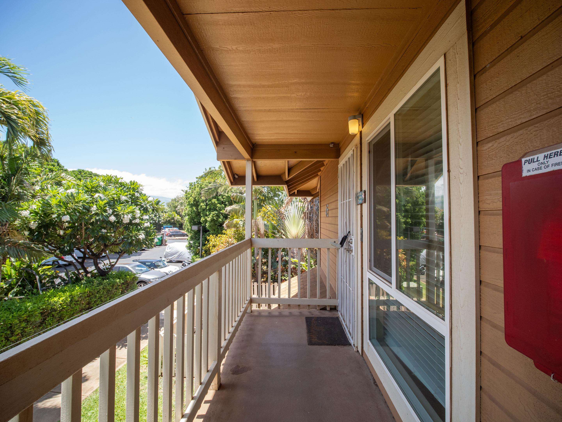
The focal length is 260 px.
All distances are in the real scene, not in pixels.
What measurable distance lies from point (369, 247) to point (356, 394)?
3.61 ft

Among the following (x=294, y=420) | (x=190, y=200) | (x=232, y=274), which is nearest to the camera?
(x=294, y=420)

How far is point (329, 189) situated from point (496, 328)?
4.19 meters

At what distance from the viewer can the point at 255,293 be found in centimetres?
668

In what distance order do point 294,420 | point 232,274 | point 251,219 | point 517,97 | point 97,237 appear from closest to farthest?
point 517,97 → point 294,420 → point 232,274 → point 251,219 → point 97,237

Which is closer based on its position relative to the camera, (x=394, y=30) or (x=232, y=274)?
(x=394, y=30)

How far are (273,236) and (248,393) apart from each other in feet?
28.8

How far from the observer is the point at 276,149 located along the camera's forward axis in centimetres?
377

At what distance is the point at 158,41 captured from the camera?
4.41ft

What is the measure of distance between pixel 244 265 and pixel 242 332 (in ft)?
2.61

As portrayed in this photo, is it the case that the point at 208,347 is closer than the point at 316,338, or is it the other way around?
the point at 208,347

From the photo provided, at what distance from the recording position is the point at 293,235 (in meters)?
9.16

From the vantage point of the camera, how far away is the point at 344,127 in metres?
3.02

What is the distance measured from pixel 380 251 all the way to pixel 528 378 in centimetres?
125

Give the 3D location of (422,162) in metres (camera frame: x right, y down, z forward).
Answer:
(0.75, -0.25, 1.40)

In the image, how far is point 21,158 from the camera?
6.38 m

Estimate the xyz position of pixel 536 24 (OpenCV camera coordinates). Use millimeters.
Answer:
(723, -530, 749)

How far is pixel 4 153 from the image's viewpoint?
6.08 meters

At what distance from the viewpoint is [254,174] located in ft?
17.9

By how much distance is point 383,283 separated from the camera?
1896 mm

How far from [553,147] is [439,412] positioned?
4.08ft

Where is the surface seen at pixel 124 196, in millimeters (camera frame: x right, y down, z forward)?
(-4611, -441, 7805)

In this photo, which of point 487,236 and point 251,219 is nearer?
point 487,236
